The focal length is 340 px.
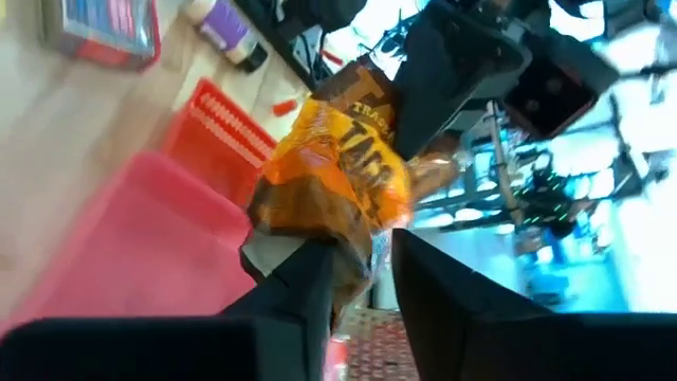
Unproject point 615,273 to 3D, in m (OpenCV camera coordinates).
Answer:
(2.416, 0.735, 2.956)

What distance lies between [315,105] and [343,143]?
2.6cm

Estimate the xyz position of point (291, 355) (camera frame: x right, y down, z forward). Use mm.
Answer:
(-7, 25, 52)

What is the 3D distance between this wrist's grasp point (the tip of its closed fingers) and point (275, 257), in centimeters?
3.1

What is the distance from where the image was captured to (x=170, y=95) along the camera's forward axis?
381 mm

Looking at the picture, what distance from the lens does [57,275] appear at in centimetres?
26.0

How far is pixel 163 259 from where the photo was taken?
13.06 inches

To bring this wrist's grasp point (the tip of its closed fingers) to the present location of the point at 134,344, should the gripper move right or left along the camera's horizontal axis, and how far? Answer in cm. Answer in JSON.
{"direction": "left", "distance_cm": 3.2}

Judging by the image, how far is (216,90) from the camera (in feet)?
1.184

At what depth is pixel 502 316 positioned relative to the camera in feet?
0.186

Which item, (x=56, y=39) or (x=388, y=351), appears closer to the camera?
(x=56, y=39)

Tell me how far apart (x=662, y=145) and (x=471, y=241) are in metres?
1.777

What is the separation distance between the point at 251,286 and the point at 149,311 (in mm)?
125

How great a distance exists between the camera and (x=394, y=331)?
458 mm

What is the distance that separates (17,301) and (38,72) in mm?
180

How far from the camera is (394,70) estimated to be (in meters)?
0.169

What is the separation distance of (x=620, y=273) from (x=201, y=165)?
370.9 cm

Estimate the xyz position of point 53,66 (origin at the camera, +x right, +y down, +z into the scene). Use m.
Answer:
(-0.240, -0.104, 0.290)

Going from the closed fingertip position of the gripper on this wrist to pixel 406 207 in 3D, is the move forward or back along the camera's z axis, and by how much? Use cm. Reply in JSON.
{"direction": "forward", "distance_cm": 3.3}

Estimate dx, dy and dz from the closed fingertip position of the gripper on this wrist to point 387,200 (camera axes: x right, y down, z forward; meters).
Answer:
(0.009, -0.014, 0.025)

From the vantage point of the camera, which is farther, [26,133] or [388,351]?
[388,351]

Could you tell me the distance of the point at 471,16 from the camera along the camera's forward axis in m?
0.164

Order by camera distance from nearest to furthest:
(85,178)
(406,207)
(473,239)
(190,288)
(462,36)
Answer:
(406,207) → (462,36) → (85,178) → (190,288) → (473,239)

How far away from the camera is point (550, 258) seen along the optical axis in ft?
10.633

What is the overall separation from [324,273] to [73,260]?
282mm

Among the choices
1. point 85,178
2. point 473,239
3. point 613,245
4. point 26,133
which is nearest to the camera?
point 26,133
